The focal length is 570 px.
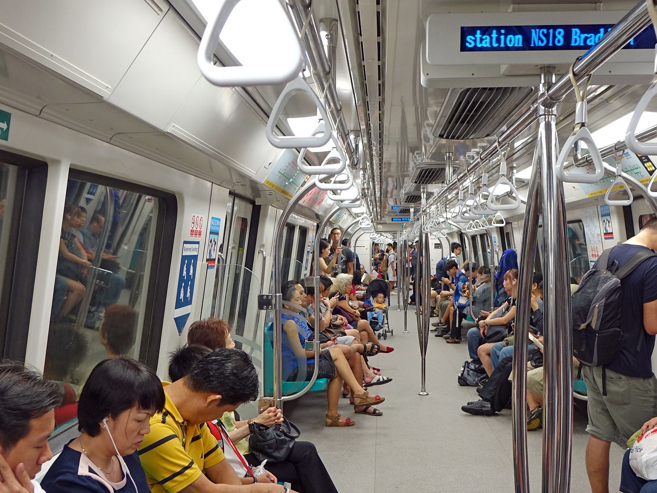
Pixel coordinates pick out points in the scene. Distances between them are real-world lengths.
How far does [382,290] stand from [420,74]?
8.24m

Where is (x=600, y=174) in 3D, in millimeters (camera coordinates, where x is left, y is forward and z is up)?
(-833, 1722, 221)

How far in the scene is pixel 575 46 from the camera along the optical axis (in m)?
2.05

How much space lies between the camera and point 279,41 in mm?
2998

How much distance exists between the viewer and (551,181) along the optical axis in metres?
1.72

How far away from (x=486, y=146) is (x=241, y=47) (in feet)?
9.65

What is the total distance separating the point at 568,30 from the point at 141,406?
199 centimetres

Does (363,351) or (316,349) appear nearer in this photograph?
(316,349)

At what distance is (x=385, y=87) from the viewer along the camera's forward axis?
416 cm

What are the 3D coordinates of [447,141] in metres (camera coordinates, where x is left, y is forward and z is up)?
(-1.15, 5.53, 1.00)

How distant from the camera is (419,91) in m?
4.12

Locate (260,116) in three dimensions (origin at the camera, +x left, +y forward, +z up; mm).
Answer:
(515, 4555, 996)

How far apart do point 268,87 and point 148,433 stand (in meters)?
2.66

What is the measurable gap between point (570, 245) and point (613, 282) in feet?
18.3

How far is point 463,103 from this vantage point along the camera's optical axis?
11.0 ft

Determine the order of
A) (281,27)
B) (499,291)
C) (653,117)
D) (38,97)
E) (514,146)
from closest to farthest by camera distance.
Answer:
(281,27), (38,97), (653,117), (514,146), (499,291)

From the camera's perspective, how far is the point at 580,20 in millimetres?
2056

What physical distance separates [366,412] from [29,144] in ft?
14.6

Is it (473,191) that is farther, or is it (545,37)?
(473,191)

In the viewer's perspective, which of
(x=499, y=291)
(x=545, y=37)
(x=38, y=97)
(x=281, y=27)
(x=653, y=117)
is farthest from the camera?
(x=499, y=291)

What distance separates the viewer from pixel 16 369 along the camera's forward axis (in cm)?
168

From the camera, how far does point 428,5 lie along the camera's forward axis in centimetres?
252

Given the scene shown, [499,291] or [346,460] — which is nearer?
[346,460]
